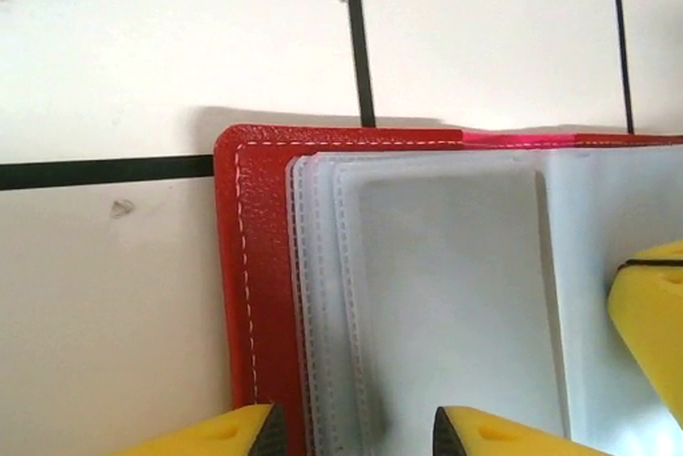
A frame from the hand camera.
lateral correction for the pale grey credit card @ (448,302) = Right 1.9cm
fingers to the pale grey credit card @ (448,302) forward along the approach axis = 2.4cm
